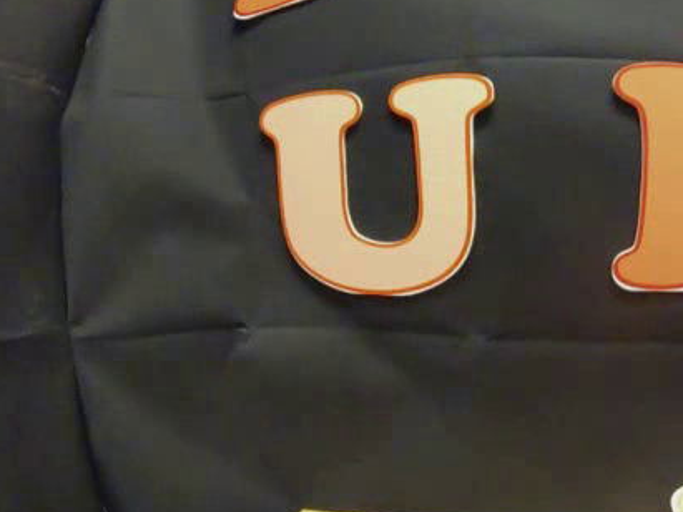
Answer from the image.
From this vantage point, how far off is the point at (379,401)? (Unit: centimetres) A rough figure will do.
Maybe 71 cm.

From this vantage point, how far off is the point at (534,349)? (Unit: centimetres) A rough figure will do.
Maybe 62 cm.

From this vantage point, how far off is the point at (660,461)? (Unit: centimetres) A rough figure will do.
Maybe 57 cm.

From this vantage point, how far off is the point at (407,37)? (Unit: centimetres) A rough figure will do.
Maybe 65 cm.

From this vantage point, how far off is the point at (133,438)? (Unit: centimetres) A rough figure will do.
Maybe 76 cm.

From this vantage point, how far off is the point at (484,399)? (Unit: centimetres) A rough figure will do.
Maybe 66 cm.

